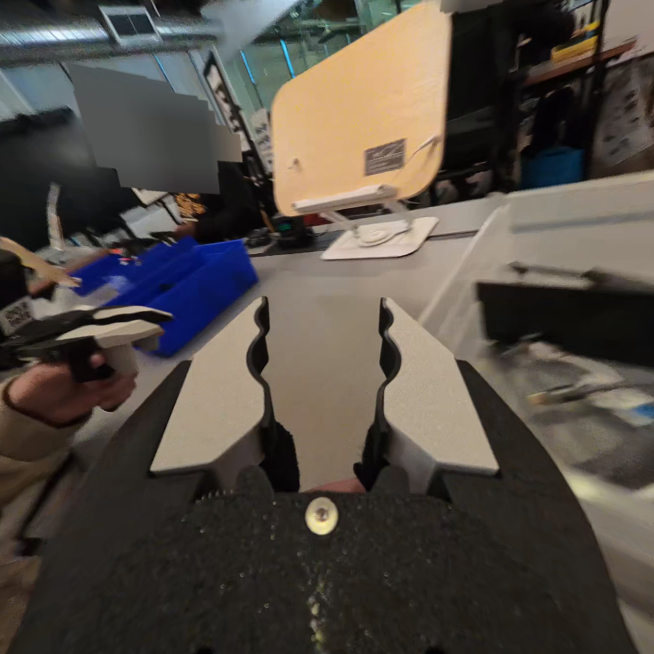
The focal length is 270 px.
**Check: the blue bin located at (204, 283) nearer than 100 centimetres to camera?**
Yes.

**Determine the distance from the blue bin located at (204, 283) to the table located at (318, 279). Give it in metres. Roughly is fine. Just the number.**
0.23

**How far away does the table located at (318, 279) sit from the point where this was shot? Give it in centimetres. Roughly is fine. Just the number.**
56

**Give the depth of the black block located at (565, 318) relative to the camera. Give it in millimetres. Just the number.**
226

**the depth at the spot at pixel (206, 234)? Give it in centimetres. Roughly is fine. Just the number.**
139

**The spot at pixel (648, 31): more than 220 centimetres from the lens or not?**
Yes.

